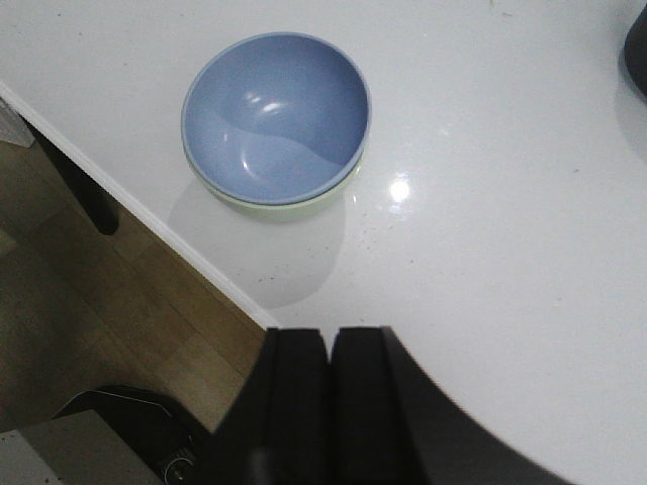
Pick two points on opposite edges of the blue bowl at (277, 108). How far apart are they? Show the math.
Physical size: about 13.3 cm
Edges: (182, 118), (369, 118)
Apparent size = 369 - 182 = 187 px
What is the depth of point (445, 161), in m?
0.42
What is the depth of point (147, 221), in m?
0.39
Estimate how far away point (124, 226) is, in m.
1.31
